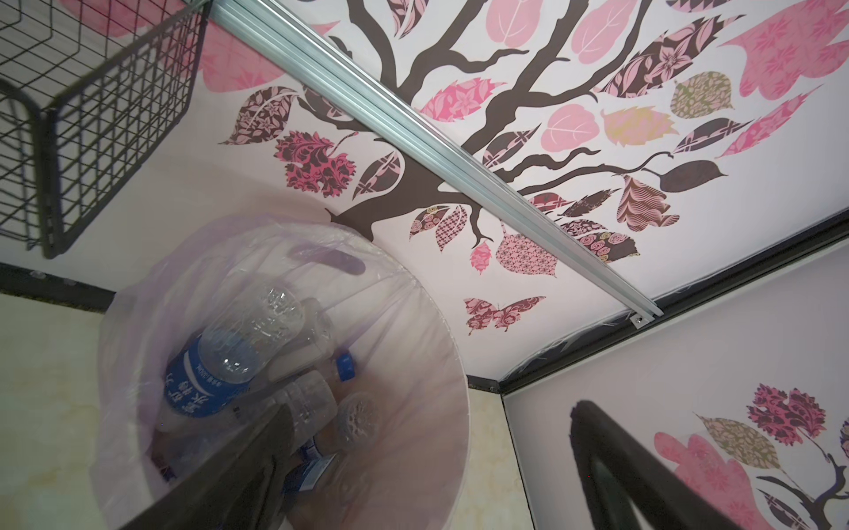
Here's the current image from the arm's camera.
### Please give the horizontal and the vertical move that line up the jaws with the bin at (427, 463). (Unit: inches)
right 0.0 inches, down 8.0 inches

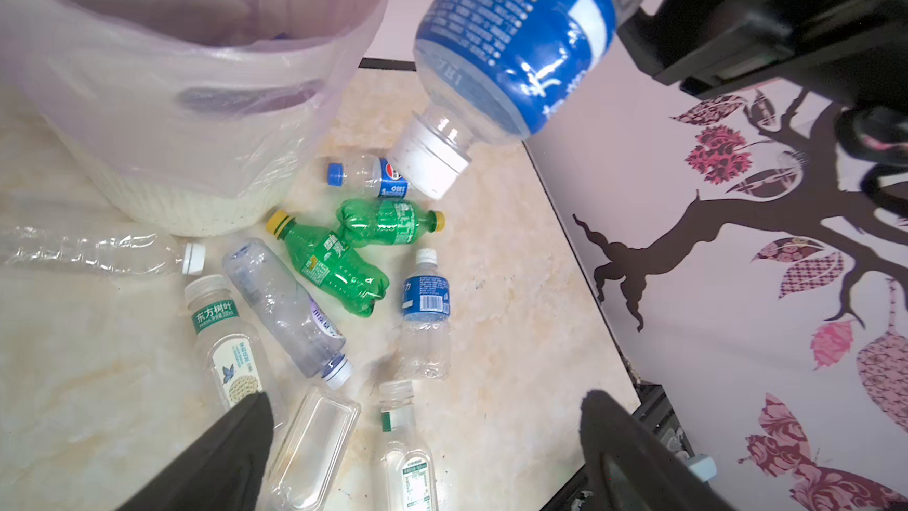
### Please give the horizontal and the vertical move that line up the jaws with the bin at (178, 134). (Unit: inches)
left 5.2 inches, up 1.5 inches

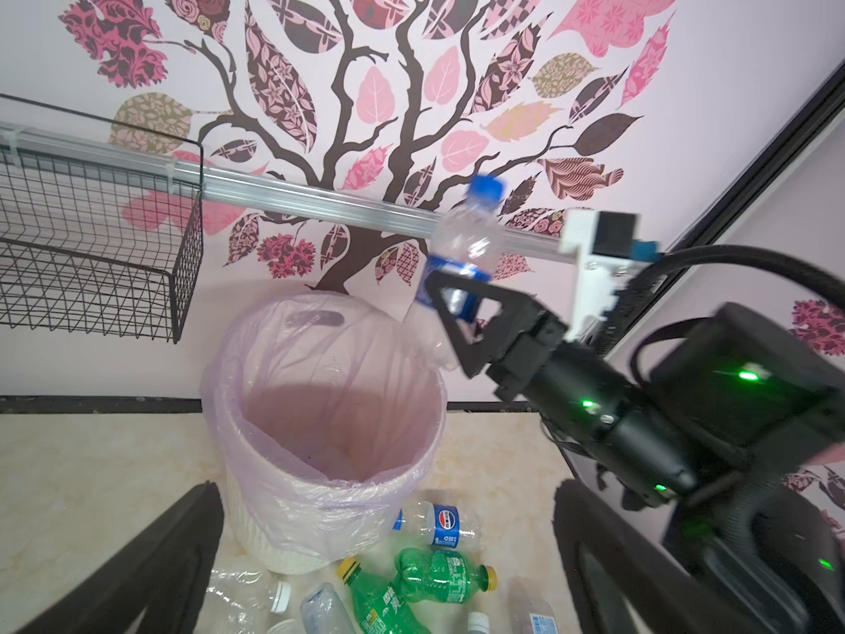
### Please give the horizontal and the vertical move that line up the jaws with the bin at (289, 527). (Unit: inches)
left 3.3 inches, down 9.1 inches

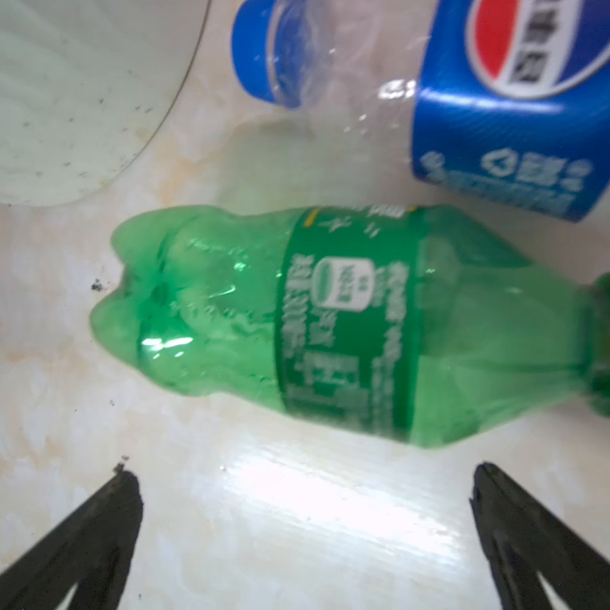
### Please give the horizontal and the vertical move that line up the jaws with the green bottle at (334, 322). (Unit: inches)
right 0.3 inches, up 1.9 inches

